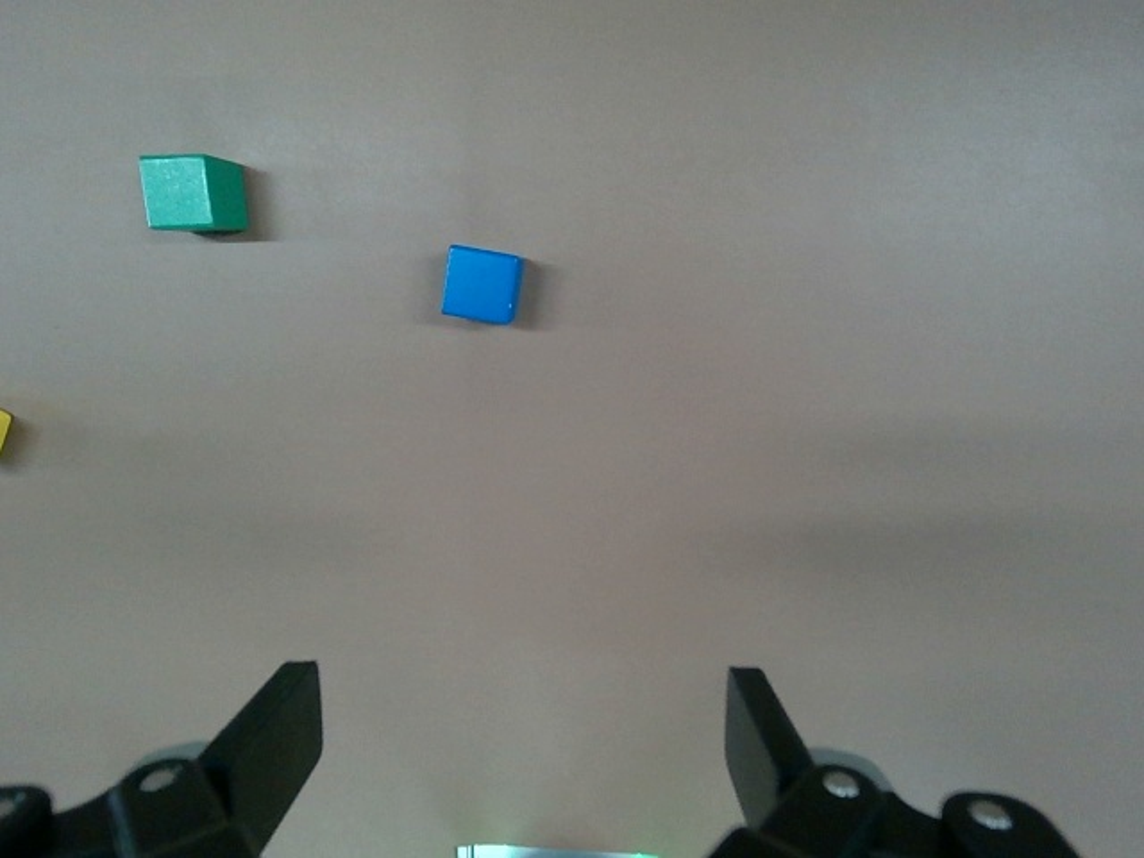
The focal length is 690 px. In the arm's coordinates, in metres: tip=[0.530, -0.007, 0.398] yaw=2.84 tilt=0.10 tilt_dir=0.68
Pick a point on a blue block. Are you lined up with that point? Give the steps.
Blue block: pixel (483, 277)
Going straight down, the gripper lands at: (586, 405)
Gap right in the picture ~ -0.069 m
Gap up in the picture ~ 0.101 m
Picture right, in the arm's axes = (cos(yaw), sin(yaw)) = (cos(2.84), sin(2.84)) = (-0.955, 0.297)
Picture up, in the arm's axes = (-sin(yaw), cos(yaw)) = (-0.297, -0.955)
Move = gap right * picture right + gap up * picture up = -0.069 * (-0.955, 0.297) + 0.101 * (-0.297, -0.955) = (0.036, -0.117) m
New position = tip + move = (0.530, -0.007) + (0.036, -0.117) = (0.566, -0.124) m
Distance to move = sqrt(0.036**2 + (-0.117)**2) = 0.122 m
Lined up (within 0.02 m)? 0.122 >= 0.02, so no
